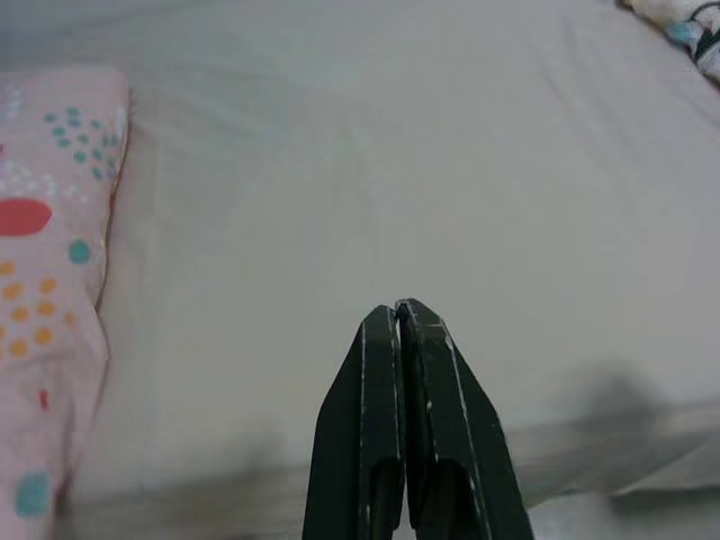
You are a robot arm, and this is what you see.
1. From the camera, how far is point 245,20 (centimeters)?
I'd say 84 cm.
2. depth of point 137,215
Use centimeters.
Roughly 56 cm from the viewpoint.
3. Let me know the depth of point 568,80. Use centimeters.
It's 64 cm away.
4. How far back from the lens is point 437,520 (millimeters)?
Approximately 68 mm.
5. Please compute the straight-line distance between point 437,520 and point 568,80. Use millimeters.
Straight line: 708 mm.
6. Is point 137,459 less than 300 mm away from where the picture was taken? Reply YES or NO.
NO
